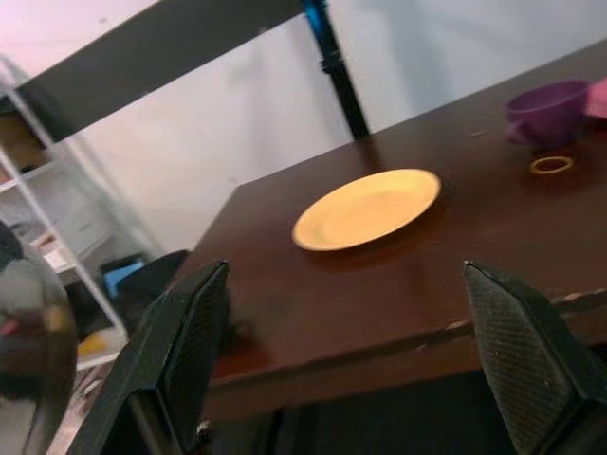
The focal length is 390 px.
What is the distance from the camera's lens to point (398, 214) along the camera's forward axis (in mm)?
467

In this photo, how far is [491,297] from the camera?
0.308 feet

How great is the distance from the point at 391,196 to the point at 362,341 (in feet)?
0.831

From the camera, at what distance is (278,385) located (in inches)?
13.76

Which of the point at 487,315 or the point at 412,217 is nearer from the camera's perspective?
the point at 487,315

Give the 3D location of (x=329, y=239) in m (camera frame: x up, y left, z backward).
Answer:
(-0.022, -0.034, -0.483)

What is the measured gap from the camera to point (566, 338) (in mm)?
73

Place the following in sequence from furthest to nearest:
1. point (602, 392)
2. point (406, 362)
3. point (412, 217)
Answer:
1. point (412, 217)
2. point (406, 362)
3. point (602, 392)

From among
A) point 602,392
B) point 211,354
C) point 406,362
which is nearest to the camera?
point 602,392

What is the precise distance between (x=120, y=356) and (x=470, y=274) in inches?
3.51

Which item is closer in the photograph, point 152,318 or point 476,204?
point 152,318

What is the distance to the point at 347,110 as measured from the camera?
96.5cm

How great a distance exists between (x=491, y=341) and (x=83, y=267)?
1.398m

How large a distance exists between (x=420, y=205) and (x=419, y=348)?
0.201 m

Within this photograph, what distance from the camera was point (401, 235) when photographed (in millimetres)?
429

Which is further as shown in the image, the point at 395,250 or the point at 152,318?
the point at 395,250

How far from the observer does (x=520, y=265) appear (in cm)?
31.4

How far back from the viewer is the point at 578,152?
42.4 cm

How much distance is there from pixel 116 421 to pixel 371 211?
0.467 meters

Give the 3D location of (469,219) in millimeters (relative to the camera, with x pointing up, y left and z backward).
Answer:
(3, -175, -402)

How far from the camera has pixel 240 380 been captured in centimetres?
35.0

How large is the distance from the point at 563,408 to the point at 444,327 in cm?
24.4

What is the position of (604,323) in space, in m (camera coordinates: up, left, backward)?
(-0.073, -0.215, -0.273)
